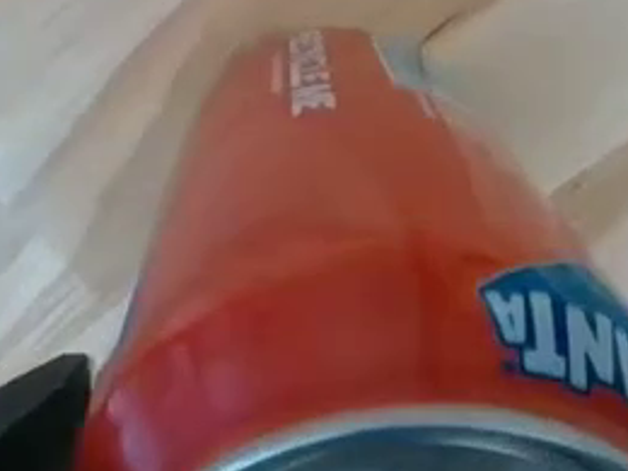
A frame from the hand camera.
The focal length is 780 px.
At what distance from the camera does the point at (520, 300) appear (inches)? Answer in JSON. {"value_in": 2.7}
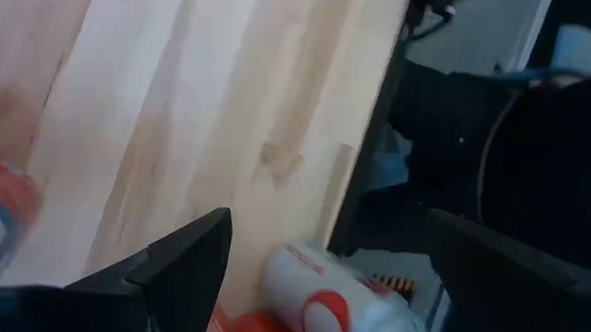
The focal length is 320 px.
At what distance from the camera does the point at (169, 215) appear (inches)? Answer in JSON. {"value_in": 8.9}
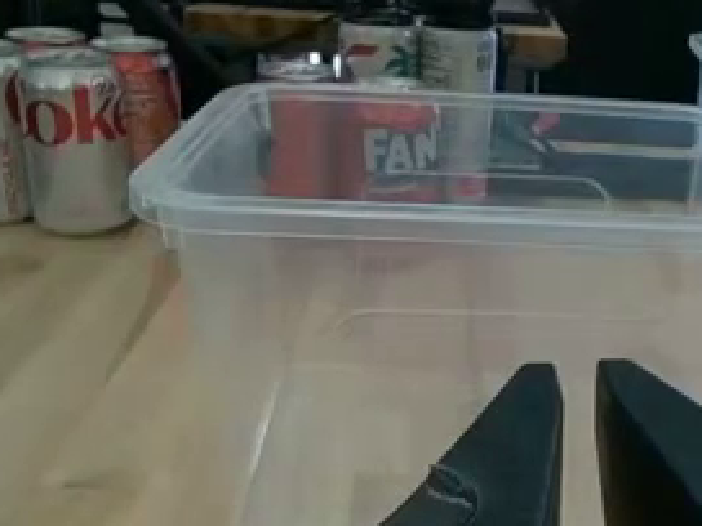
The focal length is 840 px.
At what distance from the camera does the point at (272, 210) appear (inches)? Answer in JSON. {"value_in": 9.7}
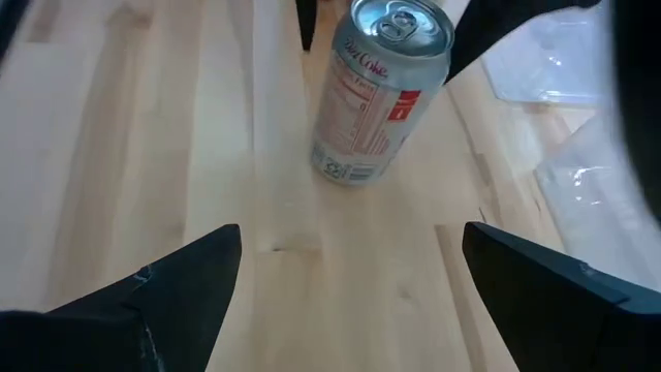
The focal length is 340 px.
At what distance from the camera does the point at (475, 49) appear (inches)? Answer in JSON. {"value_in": 7.2}
